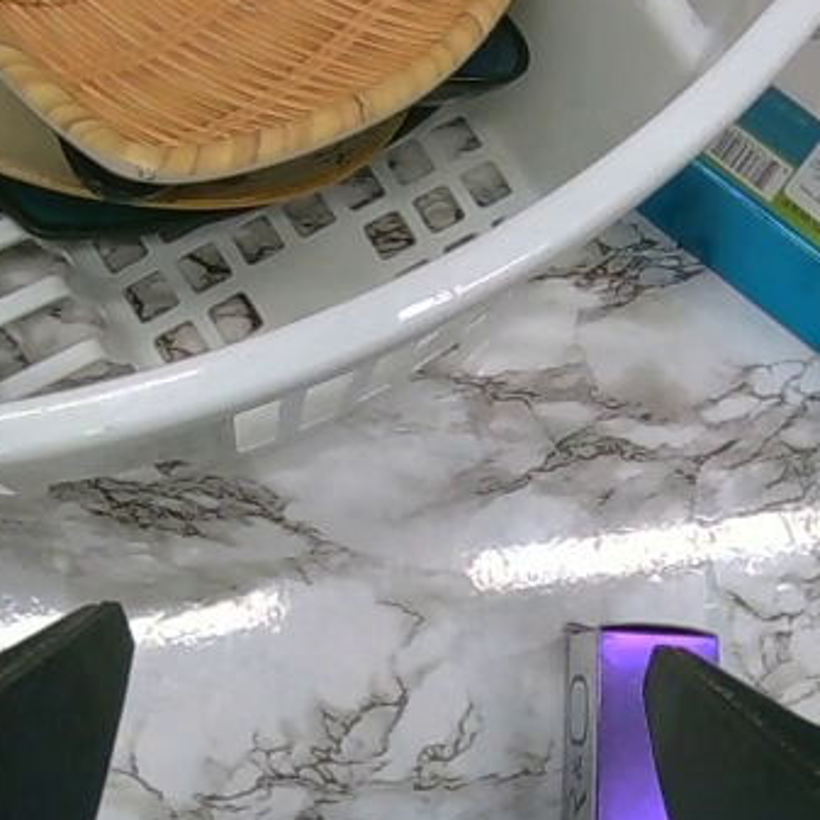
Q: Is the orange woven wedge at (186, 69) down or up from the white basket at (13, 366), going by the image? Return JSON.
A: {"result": "up"}
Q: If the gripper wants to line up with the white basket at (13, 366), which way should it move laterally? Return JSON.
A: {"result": "left"}
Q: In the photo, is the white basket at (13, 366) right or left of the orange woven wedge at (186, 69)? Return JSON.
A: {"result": "left"}
